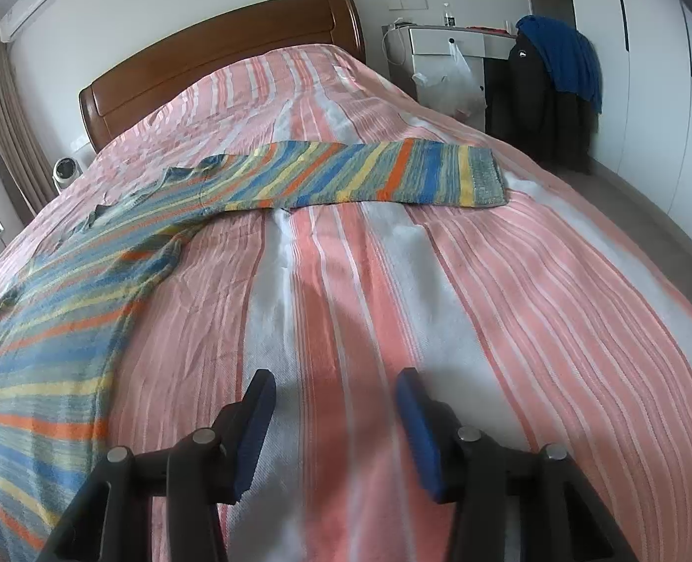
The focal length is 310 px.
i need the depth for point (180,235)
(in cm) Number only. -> 22.8
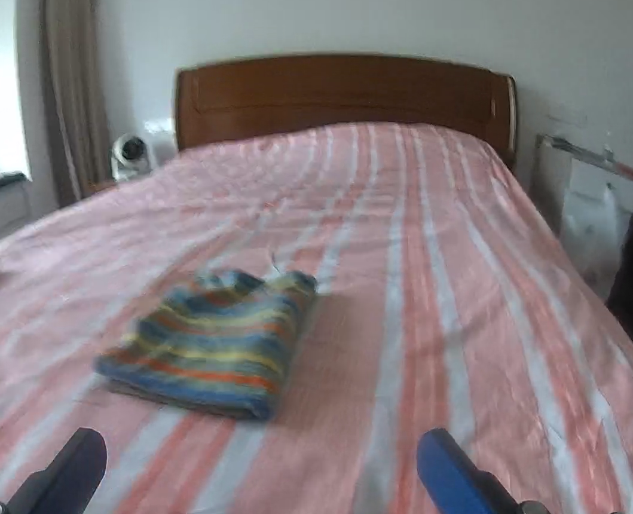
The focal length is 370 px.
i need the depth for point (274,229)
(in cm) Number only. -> 78.2
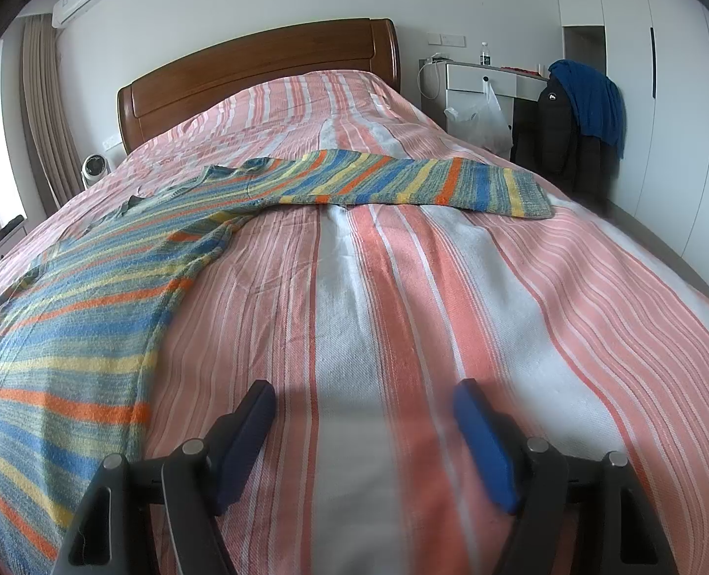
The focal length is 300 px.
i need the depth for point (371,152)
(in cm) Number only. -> 33.5
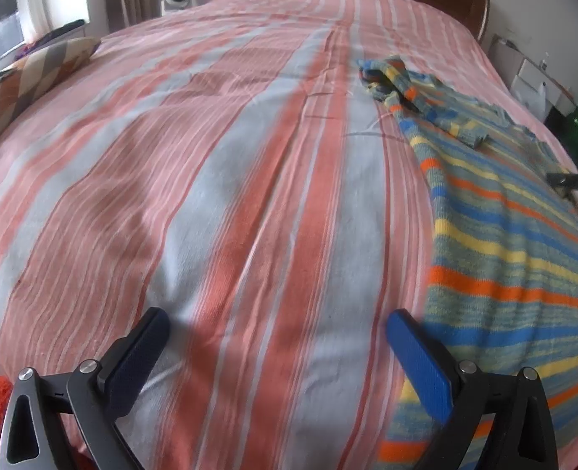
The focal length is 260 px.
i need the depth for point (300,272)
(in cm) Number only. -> 10.9
